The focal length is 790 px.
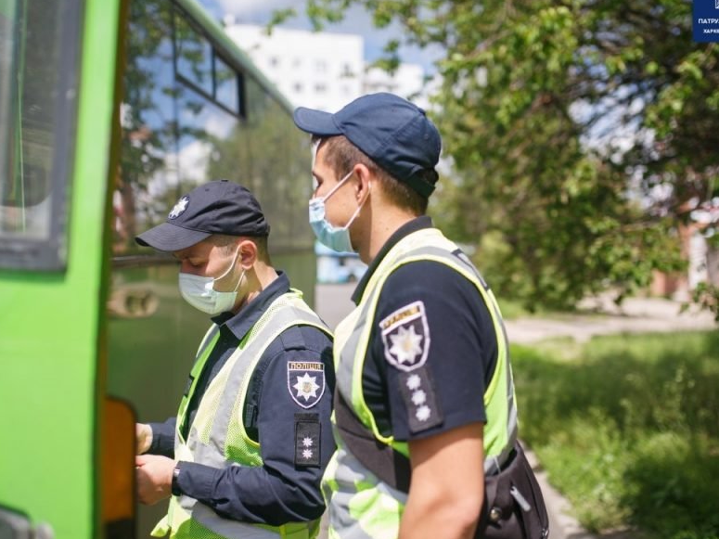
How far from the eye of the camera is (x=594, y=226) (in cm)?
600

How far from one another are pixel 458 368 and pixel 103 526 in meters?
0.69

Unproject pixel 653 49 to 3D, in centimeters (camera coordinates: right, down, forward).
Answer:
(220, -164, 597)

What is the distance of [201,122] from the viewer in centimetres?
445

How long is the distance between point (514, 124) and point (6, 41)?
6047 mm

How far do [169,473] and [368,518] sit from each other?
64 cm

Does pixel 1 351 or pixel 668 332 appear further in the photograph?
pixel 668 332

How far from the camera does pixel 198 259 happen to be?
91.2 inches

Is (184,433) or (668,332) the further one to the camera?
(668,332)

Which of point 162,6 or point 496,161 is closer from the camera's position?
point 162,6

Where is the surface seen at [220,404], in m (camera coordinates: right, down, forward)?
(-0.37, 0.36, 2.10)

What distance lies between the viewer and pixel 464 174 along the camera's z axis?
65.7 feet

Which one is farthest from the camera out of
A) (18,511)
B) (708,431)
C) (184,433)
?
(708,431)

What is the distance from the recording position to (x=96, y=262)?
1338mm

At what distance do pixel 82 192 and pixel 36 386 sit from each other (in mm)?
346

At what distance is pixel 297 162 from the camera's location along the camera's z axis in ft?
27.2

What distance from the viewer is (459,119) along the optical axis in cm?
943

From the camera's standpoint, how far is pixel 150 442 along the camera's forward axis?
7.80 feet

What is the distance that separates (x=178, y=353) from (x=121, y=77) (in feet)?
8.16

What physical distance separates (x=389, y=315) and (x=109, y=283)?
0.53 metres

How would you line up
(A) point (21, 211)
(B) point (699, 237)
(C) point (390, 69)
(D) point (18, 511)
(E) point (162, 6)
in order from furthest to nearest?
1. (C) point (390, 69)
2. (B) point (699, 237)
3. (E) point (162, 6)
4. (A) point (21, 211)
5. (D) point (18, 511)

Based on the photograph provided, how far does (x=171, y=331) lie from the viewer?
12.1ft

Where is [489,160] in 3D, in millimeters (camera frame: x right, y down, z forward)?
(1314, -1098, 8043)
